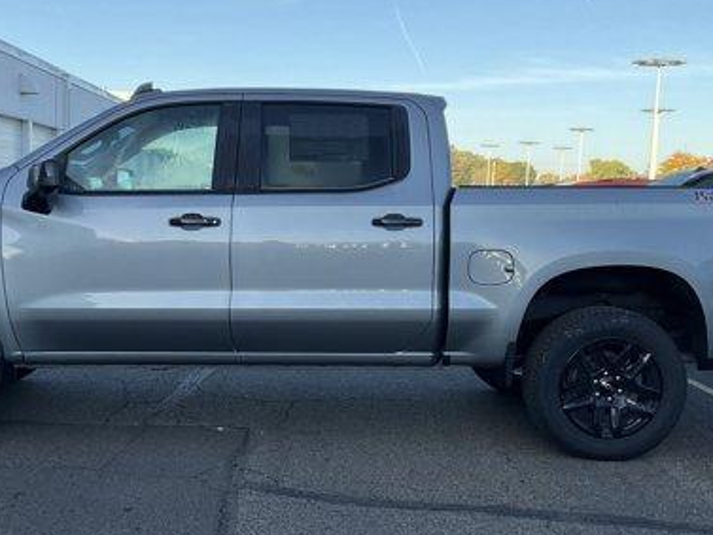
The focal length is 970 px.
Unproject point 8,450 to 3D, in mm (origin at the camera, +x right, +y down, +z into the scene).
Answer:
(-2014, 1062, 5486)

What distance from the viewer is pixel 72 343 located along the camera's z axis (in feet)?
18.1

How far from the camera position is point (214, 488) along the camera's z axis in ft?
16.2

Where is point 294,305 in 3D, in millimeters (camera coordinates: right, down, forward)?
(-355, 215, 5497)

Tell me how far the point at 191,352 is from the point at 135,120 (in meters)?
1.40

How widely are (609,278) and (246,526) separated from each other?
2.69 metres

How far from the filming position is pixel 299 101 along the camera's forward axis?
575 centimetres

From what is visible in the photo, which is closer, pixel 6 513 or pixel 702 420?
pixel 6 513

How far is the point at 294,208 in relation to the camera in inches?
216

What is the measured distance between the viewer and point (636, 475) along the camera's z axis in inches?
216

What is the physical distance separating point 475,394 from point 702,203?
247cm

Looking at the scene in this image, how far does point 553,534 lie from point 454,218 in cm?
185

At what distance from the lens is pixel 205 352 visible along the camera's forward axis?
5.59m

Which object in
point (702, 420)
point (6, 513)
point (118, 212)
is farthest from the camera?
point (702, 420)

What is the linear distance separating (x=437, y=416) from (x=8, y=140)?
2146cm

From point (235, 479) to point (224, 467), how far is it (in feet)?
0.70

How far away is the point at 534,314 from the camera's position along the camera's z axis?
5822mm

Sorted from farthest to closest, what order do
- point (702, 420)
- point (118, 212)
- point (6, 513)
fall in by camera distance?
point (702, 420) > point (118, 212) > point (6, 513)

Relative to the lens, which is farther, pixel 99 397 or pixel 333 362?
pixel 99 397

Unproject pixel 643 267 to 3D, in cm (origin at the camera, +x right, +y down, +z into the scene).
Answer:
(163, 0, 564)

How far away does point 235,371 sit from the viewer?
26.2 ft

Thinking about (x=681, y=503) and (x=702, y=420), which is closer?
(x=681, y=503)

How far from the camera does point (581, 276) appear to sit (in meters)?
5.79
